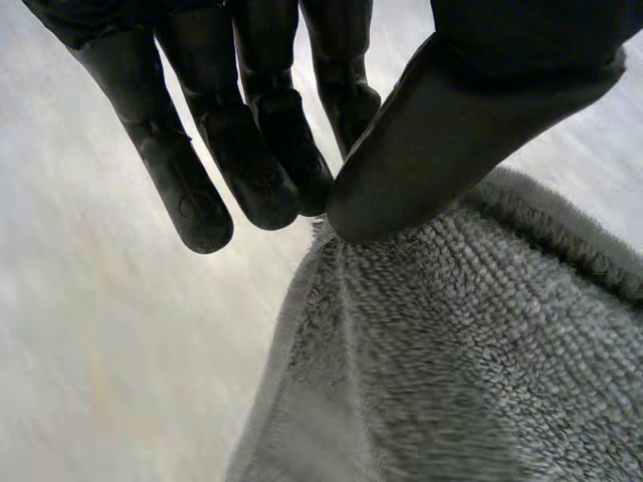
How far off is pixel column 60, row 437 from pixel column 194, row 356?
a) 16.6 cm
b) 8.3 cm
c) 33.1 cm

a

Please determine how far apart pixel column 70, row 416 and pixel column 145, row 444 are.
a) 4.1 cm
b) 8.7 cm
c) 2.8 cm
d) 6.0 cm

b

From the viewpoint of this shot, is pixel column 145, row 444 under 20 cm away?
a) Yes
b) No

b

How much distance lies between pixel column 67, row 315 and pixel column 89, row 384, point to point?
a) 2.0 cm
b) 4.0 cm
c) 7.9 cm
d) 15.7 cm

c

How far from the camera would you say pixel column 89, row 384 is?
a) 13.2 cm
b) 42.9 cm
c) 23.8 cm

b

Distance of pixel column 194, row 356 from the lens?
a) 148.7 cm
b) 97.1 cm
c) 63.5 cm
d) 41.5 cm

d

Find the distance between pixel column 70, row 416 and the camera.
a) 88.6 cm
b) 42.4 cm

b

